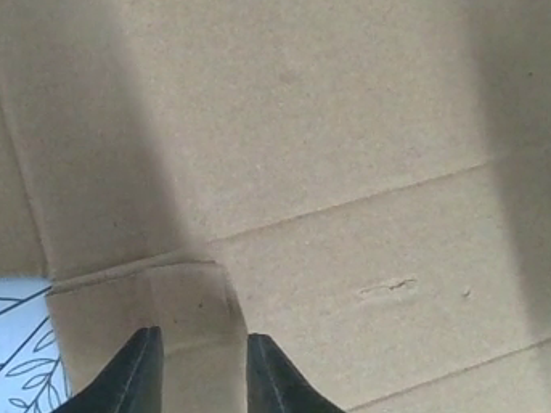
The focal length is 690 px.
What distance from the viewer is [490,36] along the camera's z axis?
0.169 metres

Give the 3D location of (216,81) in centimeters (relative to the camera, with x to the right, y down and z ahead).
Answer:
(-1.3, -2.7, 15.0)

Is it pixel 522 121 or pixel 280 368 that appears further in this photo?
pixel 522 121

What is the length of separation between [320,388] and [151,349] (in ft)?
0.169

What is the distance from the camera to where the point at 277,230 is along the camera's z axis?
15.8 cm

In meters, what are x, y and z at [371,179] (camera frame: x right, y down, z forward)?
(0.022, -0.006, 0.163)

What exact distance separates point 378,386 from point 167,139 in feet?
0.260

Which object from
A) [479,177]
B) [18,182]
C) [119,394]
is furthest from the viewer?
[479,177]

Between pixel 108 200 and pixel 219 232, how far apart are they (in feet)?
0.083

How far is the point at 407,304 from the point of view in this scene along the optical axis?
0.557 feet

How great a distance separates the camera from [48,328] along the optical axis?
0.473ft

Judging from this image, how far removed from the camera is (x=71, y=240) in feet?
0.472

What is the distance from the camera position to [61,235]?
143 millimetres

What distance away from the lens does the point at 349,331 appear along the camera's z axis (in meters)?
0.166

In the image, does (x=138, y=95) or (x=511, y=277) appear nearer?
(x=138, y=95)

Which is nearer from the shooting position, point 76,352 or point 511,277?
point 76,352

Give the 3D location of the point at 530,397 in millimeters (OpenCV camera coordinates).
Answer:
(67, 51, 184)

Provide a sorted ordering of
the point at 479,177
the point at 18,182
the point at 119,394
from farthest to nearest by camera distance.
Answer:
1. the point at 479,177
2. the point at 18,182
3. the point at 119,394

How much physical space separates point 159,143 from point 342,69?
0.044 metres

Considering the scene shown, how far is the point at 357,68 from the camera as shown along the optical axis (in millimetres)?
159

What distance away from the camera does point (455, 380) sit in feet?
0.579

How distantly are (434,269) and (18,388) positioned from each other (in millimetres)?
101

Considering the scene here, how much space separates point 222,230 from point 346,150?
0.034 m
